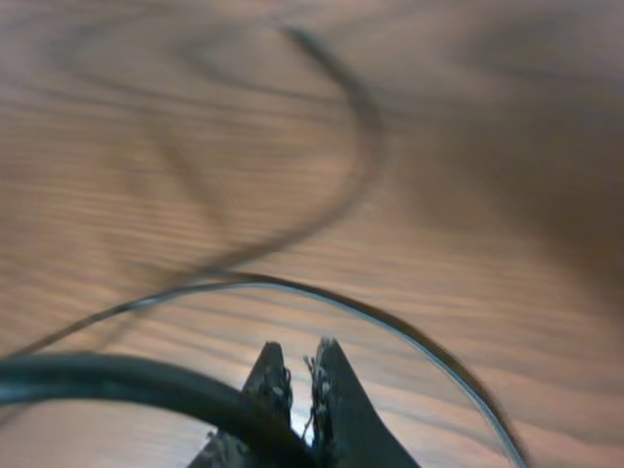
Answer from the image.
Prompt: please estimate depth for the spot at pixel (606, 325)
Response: approximately 23.5 centimetres

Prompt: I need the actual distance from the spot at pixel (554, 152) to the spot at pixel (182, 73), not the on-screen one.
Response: approximately 25.3 centimetres

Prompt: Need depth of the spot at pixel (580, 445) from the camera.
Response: approximately 22.7 centimetres

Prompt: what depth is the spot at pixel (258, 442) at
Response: approximately 6.0 centimetres

